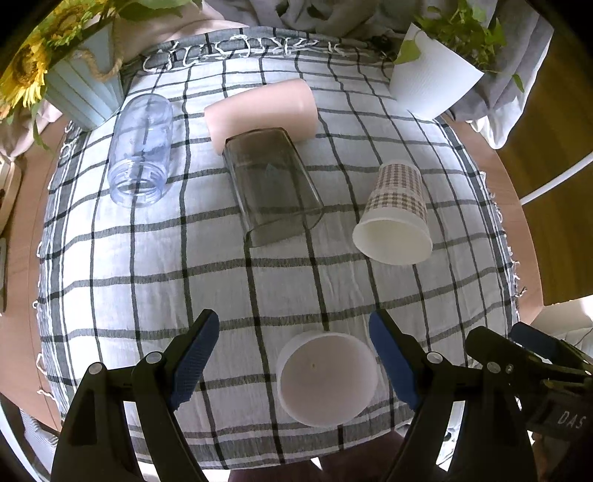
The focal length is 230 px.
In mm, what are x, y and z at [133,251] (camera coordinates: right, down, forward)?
(-164, 0, 192)

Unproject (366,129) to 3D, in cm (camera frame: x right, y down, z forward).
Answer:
(10.3, -17.3, 27.6)

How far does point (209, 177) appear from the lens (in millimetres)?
224

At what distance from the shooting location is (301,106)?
18.8 centimetres

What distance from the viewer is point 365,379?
134 millimetres

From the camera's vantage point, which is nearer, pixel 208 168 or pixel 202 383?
pixel 202 383

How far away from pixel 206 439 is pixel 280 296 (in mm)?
168

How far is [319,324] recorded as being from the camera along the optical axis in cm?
20.1

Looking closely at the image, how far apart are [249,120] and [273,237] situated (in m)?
0.114

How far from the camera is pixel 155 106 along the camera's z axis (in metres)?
0.176

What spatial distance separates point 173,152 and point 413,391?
0.988 feet

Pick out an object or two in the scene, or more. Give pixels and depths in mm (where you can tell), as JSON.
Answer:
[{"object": "clear plastic jar", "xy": [143, 148]}, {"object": "white ribbed pot", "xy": [430, 82], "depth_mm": 232}, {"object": "smoky square-sided glass", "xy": [272, 189]}, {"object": "black-and-white checked cloth", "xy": [148, 267], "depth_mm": 191}, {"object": "pink cup", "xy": [259, 108], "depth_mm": 183}, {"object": "houndstooth paper cup", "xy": [397, 211], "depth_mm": 167}]

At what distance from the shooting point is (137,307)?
0.180 m

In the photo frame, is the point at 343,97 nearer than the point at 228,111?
No

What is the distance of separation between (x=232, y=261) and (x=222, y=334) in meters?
0.067

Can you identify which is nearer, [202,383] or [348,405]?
[348,405]

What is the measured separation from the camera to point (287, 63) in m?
0.299

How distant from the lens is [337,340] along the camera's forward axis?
0.143 metres
